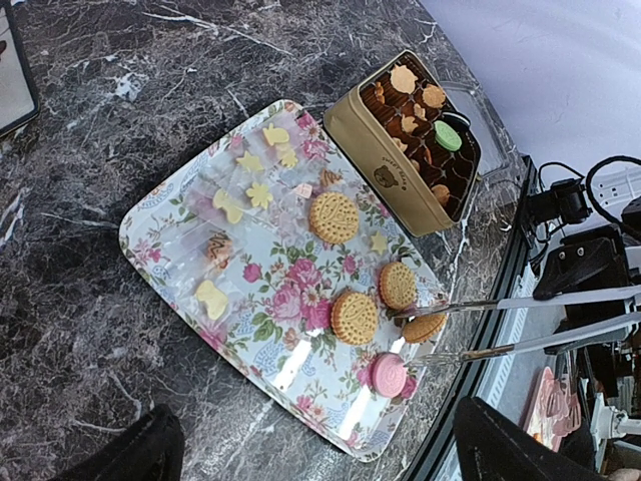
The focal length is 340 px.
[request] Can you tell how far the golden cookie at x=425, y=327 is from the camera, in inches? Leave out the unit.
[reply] 12.5
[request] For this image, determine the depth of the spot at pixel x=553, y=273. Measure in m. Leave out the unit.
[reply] 0.233
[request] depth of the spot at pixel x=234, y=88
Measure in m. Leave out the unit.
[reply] 0.295
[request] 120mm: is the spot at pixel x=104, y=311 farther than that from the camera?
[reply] Yes.
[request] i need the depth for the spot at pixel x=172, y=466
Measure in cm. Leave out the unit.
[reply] 8.2
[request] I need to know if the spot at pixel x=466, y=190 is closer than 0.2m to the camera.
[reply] No.
